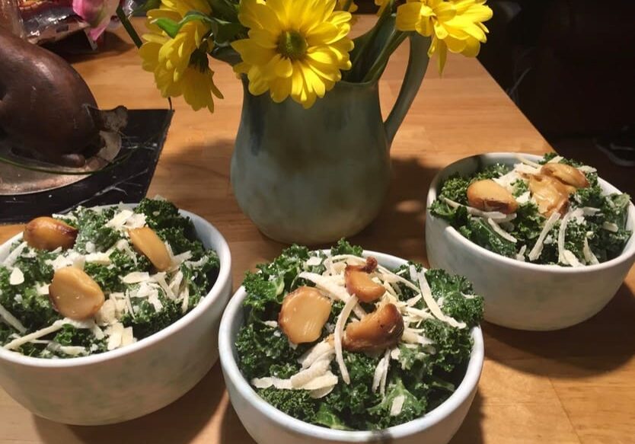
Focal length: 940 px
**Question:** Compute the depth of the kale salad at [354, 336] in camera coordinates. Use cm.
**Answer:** roughly 45.4 centimetres

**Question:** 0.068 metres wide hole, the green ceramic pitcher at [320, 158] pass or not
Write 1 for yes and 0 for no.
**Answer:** 0

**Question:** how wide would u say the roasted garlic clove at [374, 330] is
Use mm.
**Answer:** roughly 18 millimetres

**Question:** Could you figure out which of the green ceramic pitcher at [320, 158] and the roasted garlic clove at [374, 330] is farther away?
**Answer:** the green ceramic pitcher

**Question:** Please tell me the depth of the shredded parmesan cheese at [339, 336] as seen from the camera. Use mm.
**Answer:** roughly 457 millimetres

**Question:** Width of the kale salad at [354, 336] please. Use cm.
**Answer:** roughly 11.4 centimetres

